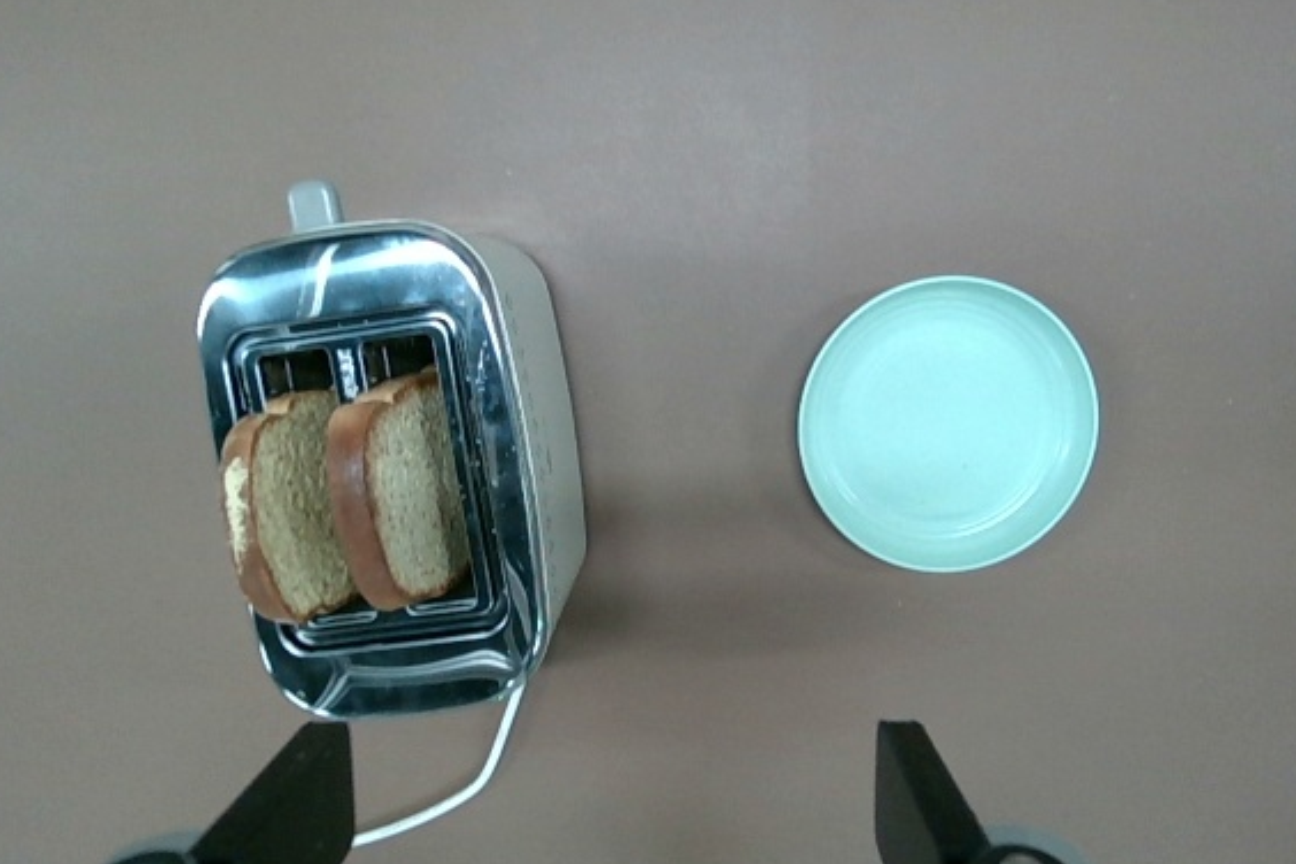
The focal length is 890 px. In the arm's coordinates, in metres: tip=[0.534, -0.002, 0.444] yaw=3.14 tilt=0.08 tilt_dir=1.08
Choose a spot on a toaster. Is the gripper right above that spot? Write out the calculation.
Toaster: pixel (336, 306)
Where the gripper would land: (683, 390)
Gap right in the picture ≈ -0.160 m
Gap up in the picture ≈ 0.070 m
Picture right, in the arm's axes = (cos(yaw), sin(yaw)) = (cos(3.14), sin(3.14)) = (-1.000, 0.002)
Picture up, in the arm's axes = (-sin(yaw), cos(yaw)) = (-0.002, -1.000)
Move = gap right × picture right + gap up × picture up = -0.160 × (-1.000, 0.002) + 0.070 × (-0.002, -1.000) = (0.160, -0.070) m
Goal = tip + move = (0.534, -0.002) + (0.160, -0.070) = (0.694, -0.072) m
Length of the move = √(0.160² + (-0.070)²) = 0.175 m
Lined up (within 0.02 m)? 0.175 ≥ 0.02, so no
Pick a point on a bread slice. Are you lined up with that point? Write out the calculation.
Bread slice: pixel (394, 472)
Where the gripper would land: (683, 390)
Gap right in the picture ≈ -0.130 m
Gap up in the picture ≈ -0.006 m
Picture right, in the arm's axes = (cos(yaw), sin(yaw)) = (cos(3.14), sin(3.14)) = (-1.000, 0.002)
Picture up, in the arm's axes = (-sin(yaw), cos(yaw)) = (-0.002, -1.000)
Move = gap right × picture right + gap up × picture up = -0.130 × (-1.000, 0.002) + (-0.006) × (-0.002, -1.000) = (0.130, 0.006) m
Goal = tip + move = (0.534, -0.002) + (0.130, 0.006) = (0.664, 0.004) m
Length of the move = √(0.130² + 0.006²) = 0.130 m
Lined up (within 0.02 m)? 0.130 ≥ 0.02, so no
